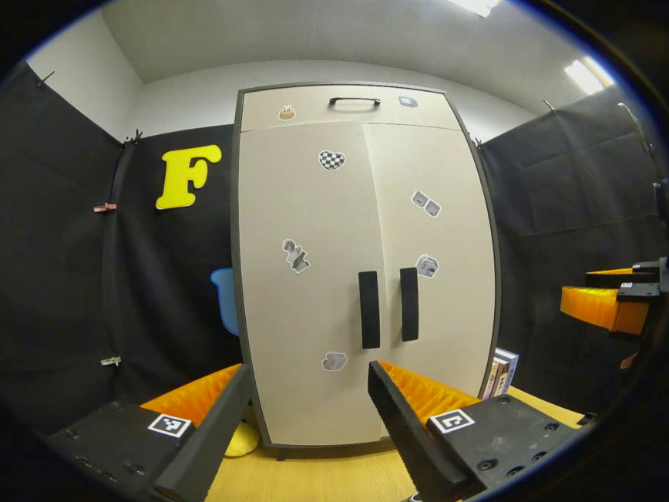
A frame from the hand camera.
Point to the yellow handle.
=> Not in frame.
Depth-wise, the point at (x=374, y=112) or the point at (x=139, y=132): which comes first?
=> point at (x=374, y=112)
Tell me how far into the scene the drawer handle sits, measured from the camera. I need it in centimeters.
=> 48.6
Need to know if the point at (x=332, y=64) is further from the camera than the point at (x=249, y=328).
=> Yes.
